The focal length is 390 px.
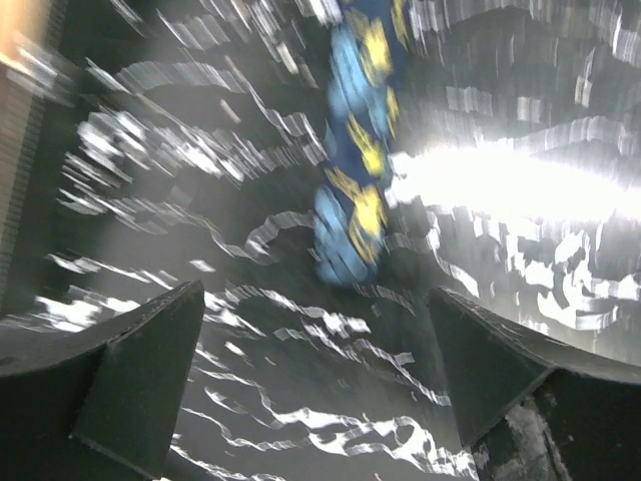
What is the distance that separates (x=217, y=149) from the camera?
0.832 feet

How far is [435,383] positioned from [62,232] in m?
0.281

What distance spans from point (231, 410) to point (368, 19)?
10.38 inches

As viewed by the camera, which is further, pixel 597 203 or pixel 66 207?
pixel 66 207

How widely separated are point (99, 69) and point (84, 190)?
8.5 centimetres

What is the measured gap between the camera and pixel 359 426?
247 mm

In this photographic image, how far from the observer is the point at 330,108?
23.6cm

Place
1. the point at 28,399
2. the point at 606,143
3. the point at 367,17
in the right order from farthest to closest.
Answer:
1. the point at 367,17
2. the point at 606,143
3. the point at 28,399

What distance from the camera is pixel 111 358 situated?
8.4 cm

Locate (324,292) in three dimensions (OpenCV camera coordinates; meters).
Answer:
(0.001, 0.030, 0.245)

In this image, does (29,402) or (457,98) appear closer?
(29,402)

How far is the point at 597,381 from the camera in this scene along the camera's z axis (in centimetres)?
6.3

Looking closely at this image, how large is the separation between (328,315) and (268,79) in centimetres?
15.2

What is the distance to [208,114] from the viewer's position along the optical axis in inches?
9.97

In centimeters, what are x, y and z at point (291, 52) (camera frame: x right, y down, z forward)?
(-1.8, -11.7, 23.8)

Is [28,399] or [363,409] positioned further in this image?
[363,409]

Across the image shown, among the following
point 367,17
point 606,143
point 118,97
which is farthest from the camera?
point 118,97

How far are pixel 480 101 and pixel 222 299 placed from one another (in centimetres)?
19.9

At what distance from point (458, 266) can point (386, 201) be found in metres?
0.056

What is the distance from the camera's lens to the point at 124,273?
277 millimetres

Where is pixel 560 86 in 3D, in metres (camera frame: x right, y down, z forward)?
(0.128, -0.085, 0.208)

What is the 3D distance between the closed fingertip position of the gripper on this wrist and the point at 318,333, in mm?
106

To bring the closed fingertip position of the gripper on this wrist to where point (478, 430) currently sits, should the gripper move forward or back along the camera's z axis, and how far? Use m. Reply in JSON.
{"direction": "back", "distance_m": 0.045}

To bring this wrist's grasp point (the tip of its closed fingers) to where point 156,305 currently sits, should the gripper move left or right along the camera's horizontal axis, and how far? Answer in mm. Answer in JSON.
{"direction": "left", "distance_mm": 47}

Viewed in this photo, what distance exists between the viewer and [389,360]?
9.43 inches

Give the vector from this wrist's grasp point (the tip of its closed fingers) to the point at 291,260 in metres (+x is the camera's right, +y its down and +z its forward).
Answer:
(-0.017, -0.009, 0.099)

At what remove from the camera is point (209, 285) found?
0.862 feet
